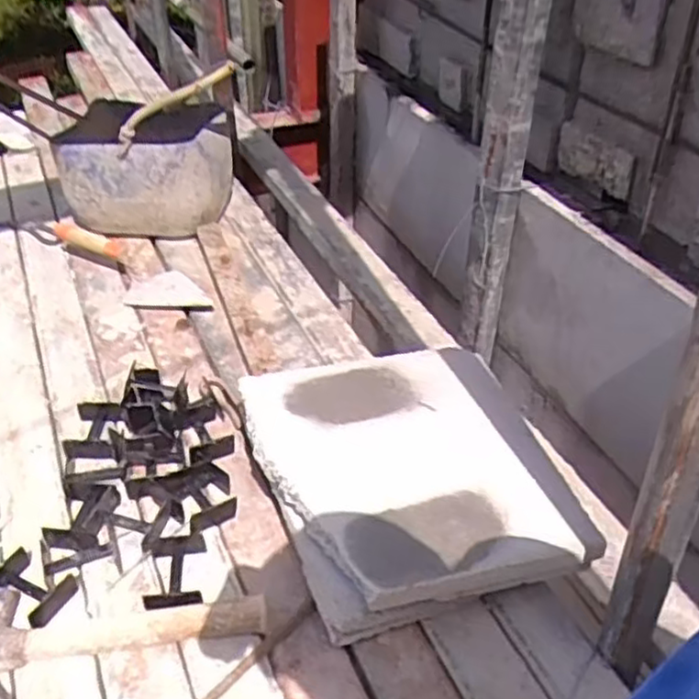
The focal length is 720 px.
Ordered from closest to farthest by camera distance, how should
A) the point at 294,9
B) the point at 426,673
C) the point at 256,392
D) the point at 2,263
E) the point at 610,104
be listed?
the point at 426,673 < the point at 256,392 < the point at 610,104 < the point at 2,263 < the point at 294,9

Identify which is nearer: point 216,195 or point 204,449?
point 204,449

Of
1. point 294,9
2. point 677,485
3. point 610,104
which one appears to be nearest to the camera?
point 677,485

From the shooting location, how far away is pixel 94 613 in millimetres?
787

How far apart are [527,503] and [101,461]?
0.557m

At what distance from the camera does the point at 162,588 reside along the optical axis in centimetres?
82.9

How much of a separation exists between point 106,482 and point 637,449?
0.908 meters

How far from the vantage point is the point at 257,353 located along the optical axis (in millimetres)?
1096

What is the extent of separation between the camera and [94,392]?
1.086m

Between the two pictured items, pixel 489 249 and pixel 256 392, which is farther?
pixel 489 249

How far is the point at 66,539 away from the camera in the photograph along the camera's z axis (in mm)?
843

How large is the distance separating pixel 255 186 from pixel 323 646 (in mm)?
1540

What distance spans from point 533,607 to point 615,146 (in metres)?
0.787

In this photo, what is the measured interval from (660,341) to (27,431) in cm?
93.4

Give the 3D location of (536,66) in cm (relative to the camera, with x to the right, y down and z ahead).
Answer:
(33.8, -51.3, 129.7)

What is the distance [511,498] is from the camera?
30.99 inches

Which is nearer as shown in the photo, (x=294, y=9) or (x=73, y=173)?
(x=73, y=173)

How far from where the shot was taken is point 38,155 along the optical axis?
1.843 m

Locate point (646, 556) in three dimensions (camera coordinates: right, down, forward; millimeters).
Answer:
(264, 184, 640)

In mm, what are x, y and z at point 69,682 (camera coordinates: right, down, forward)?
(-283, 337, 724)

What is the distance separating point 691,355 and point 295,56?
1974 millimetres

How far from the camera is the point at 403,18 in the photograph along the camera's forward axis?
6.237ft

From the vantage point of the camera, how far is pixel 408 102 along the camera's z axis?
1.774 m
